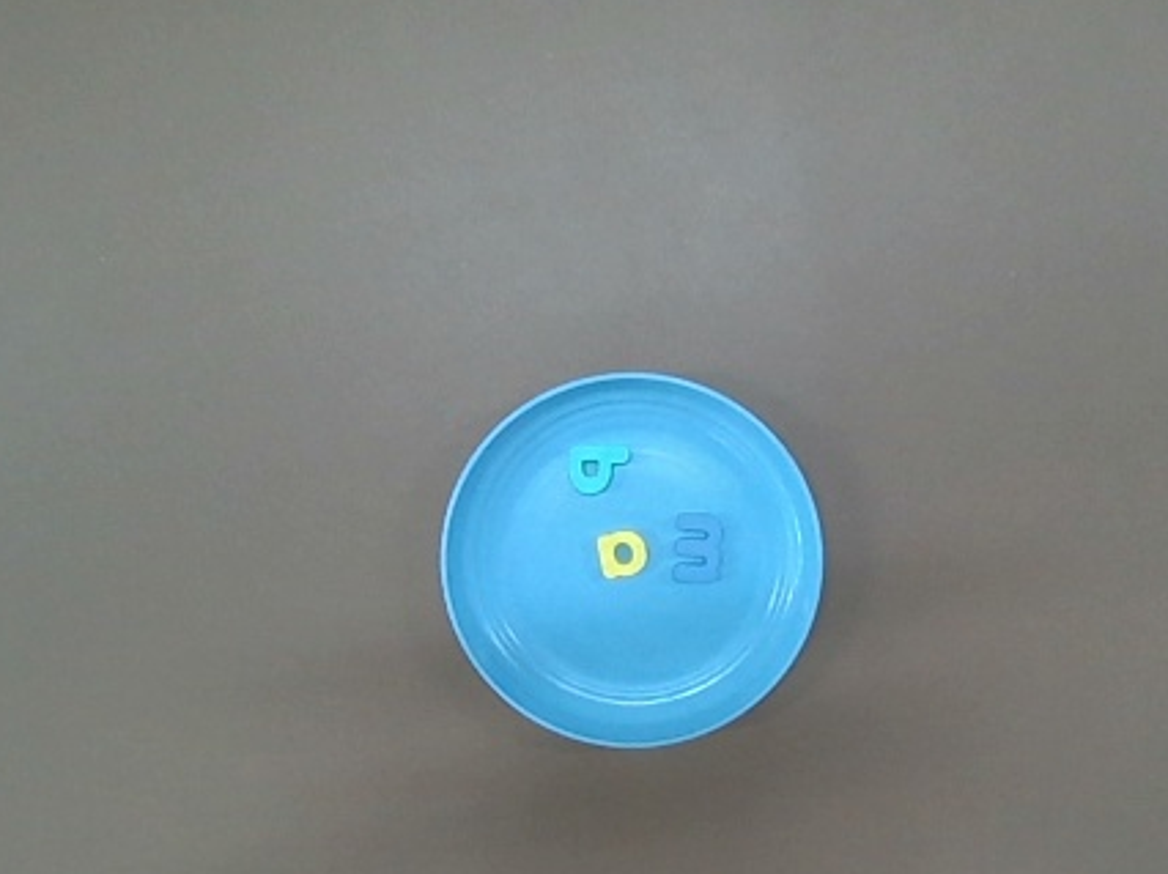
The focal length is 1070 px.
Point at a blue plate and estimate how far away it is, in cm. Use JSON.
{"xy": [612, 672], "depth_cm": 57.6}
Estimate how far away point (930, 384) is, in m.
0.560
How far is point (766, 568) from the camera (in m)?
0.568
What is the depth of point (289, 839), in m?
0.598
